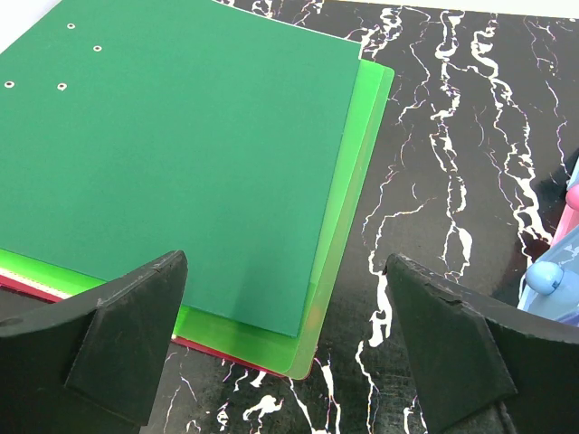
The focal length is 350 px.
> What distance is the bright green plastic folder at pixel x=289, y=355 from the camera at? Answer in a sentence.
I'd estimate 21.5 cm.
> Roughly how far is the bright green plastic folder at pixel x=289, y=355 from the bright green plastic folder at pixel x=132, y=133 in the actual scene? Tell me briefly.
Somewhere around 19.7 cm.
